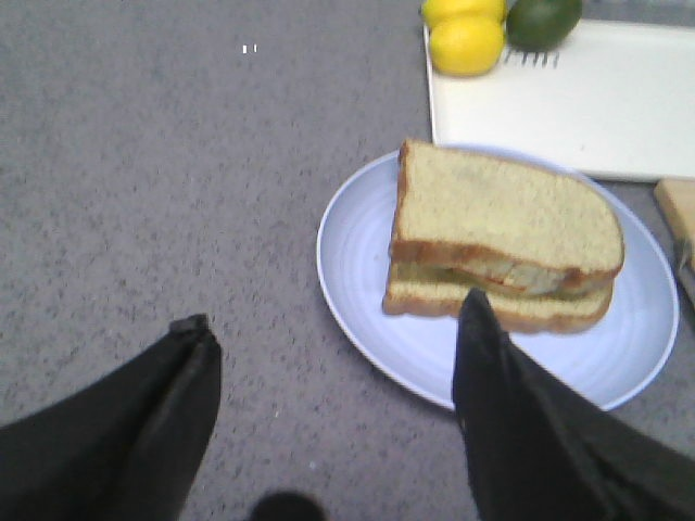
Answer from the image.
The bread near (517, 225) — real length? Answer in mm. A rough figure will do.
138 millimetres.
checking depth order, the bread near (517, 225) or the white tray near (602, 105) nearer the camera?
The bread.
